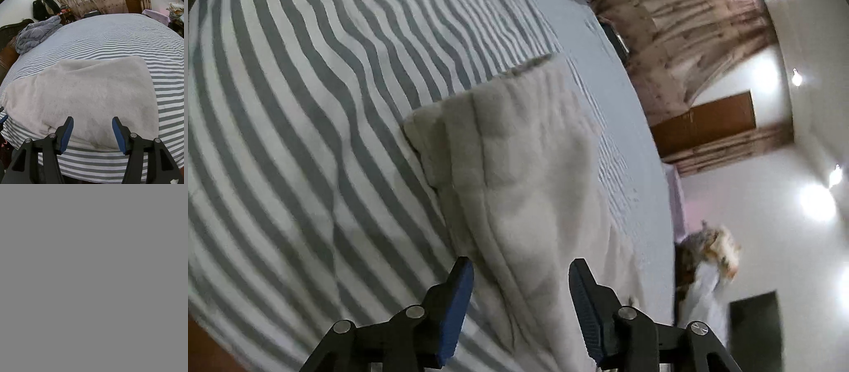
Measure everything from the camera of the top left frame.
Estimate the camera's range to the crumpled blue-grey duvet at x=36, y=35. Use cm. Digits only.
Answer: 67.3
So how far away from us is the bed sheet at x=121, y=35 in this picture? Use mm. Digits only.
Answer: 347
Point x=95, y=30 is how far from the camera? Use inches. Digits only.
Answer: 18.1
